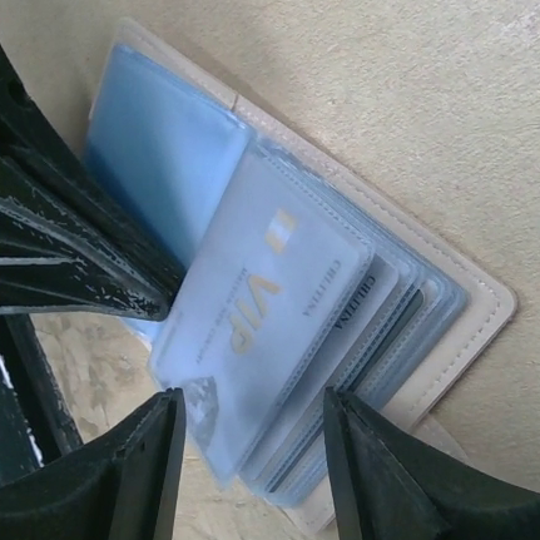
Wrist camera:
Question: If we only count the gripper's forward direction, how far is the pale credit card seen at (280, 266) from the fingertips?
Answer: 1.3 in

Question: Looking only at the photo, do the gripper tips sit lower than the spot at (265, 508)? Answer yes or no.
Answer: No

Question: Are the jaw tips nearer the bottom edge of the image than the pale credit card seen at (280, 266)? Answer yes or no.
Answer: Yes

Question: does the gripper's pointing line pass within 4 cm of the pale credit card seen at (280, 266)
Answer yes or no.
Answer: Yes

